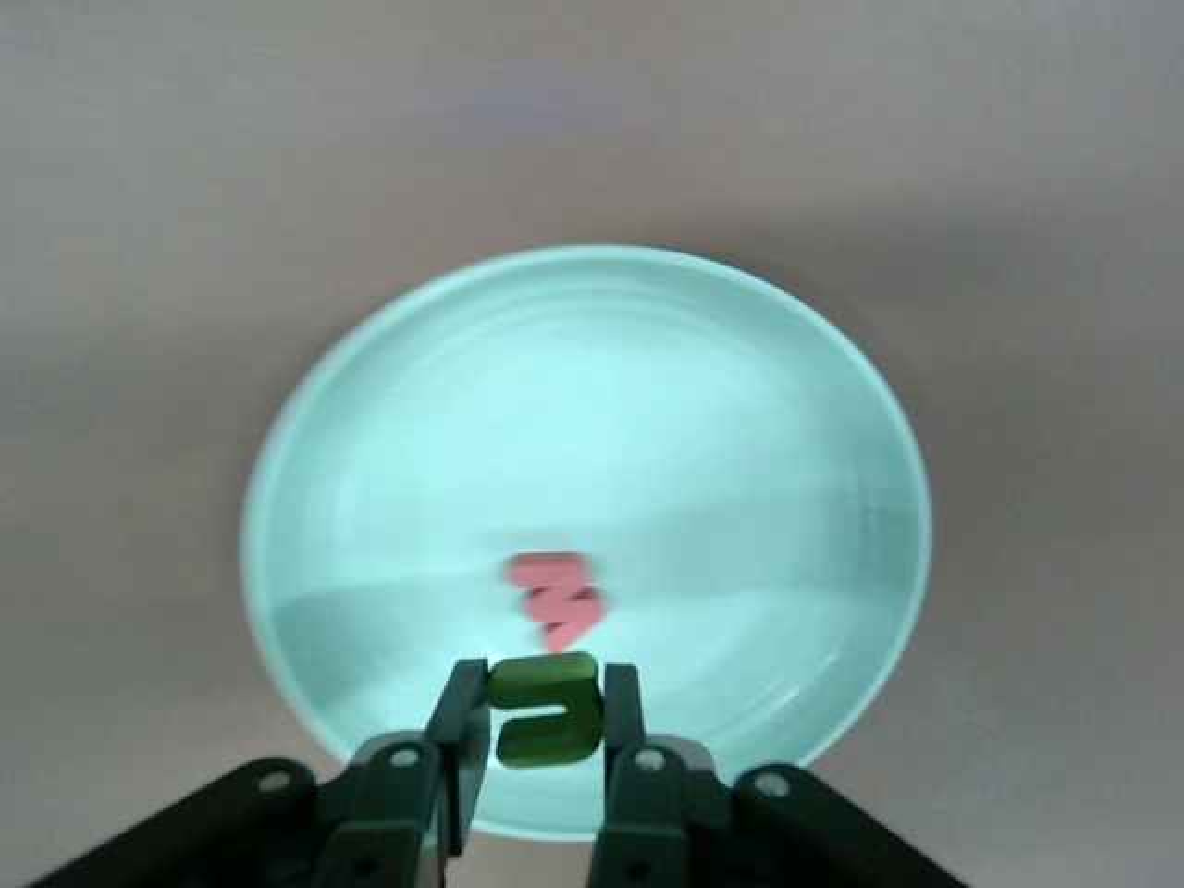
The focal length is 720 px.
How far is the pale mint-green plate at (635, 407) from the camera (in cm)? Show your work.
True span ~ 19.1 cm
Edges: (250, 491), (929, 524)
Apparent span = sqrt((929 - 250)**2 + (524 - 491)**2) = 680 px
Distance = focal length * true span / apparent span = 720 * 19.1 / 680 = 20.2 cm
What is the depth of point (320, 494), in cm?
20.6
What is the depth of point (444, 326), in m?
0.19
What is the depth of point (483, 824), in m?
0.24
